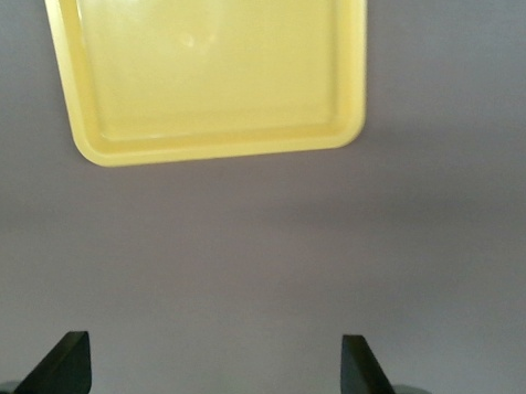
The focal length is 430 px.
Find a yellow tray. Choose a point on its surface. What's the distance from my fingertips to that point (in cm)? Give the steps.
Where the fingertips would meet: pixel (219, 342), depth ≈ 16.4 cm
Yellow tray: pixel (209, 36), depth ≈ 48.3 cm
Ahead = object depth − fingertip depth = 48.3 − 16.4 = 31.9 cm
Right of the fingertips ≈ -3.3 cm
Down from the fingertips ≈ -23.0 cm
Straight-line distance = √(ahead² + right² + down²) = √(31.9² + (-3.3)² + (-23.0)²) = 39.5 cm
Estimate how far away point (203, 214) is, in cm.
55.4
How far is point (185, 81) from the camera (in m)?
0.499
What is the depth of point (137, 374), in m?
0.634
